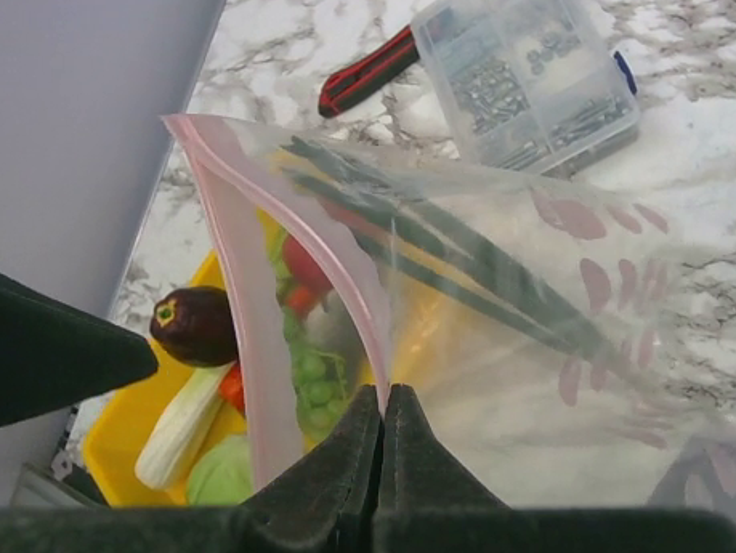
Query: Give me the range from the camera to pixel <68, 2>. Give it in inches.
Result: approximately 28.5 in
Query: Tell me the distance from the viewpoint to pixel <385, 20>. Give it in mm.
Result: approximately 660 mm
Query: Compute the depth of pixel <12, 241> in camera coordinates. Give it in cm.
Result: approximately 71.5 cm
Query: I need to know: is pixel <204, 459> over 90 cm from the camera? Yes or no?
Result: no
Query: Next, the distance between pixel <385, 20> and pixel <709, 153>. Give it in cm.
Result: approximately 35.8 cm
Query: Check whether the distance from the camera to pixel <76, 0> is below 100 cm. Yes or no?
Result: yes
